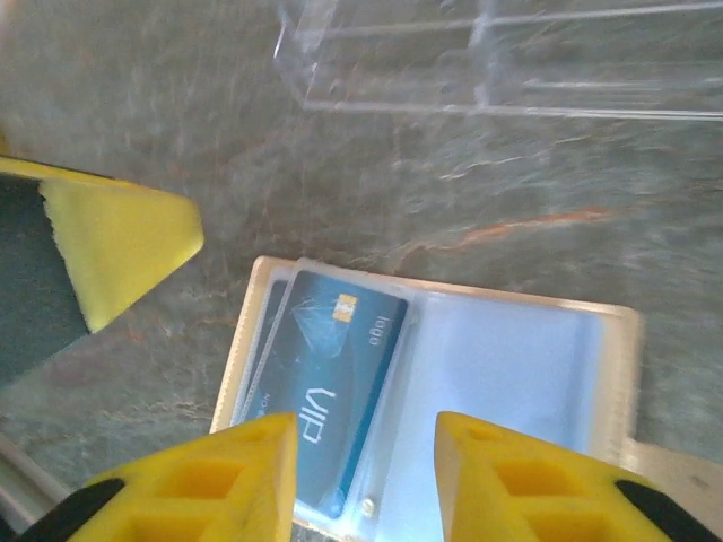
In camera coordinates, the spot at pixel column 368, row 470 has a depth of 16.3 centimetres.
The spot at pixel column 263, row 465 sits 6.8 centimetres from the camera.
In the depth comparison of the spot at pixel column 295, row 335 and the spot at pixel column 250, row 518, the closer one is the spot at pixel column 250, row 518.
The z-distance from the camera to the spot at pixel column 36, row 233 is 9.7 centimetres.
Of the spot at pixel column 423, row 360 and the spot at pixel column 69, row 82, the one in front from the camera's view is the spot at pixel column 423, row 360.
